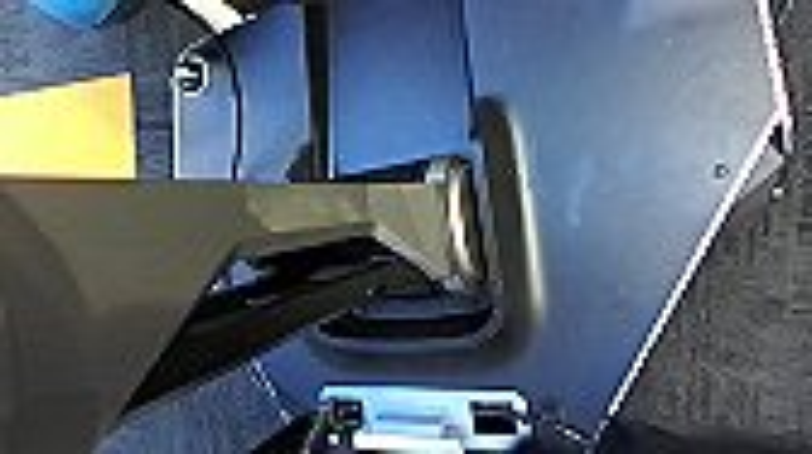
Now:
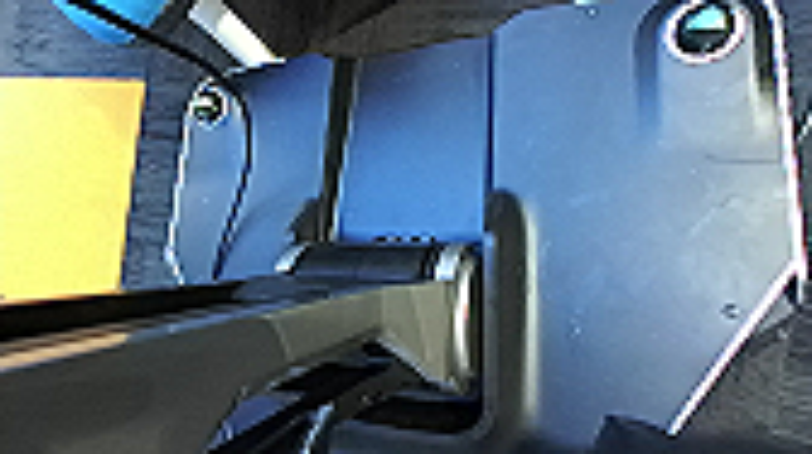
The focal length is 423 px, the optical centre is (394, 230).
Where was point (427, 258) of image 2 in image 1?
[417, 168]
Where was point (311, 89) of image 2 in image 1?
[287, 40]
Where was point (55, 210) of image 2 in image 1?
hidden
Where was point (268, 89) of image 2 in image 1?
[243, 48]
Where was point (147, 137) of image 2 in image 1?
[142, 129]
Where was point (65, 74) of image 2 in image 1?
[52, 83]
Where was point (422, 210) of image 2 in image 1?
[411, 137]
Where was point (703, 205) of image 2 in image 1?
[681, 73]
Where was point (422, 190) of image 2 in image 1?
[408, 118]
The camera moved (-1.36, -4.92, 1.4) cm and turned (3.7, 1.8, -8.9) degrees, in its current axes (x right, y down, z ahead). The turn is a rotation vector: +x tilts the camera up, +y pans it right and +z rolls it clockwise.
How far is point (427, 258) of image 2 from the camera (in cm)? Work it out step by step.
Same point in image 1: (417, 168)
Lens distortion: small
Corrected for the turn = (417, 168) rotated by (-3.7, -1.8, 8.9) degrees = (411, 199)
Disparity in y = 199 − 258 = -59 px
Pixels from centre = 199 − 230 = -31 px
Depth = (focal length × move down − pixels from centre × move ahead) ÷ disparity = (423 × (-4.92) − (-31) × 1.4) ÷ (-59) = (-2081.16 − (-43.4)) ÷ (-59) = -2037.76 ÷ (-59) = 34.5 cm
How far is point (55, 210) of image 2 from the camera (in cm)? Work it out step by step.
Same point in image 1: hidden, so can't triangulate
Estimated depth ≈ 103.6 cm
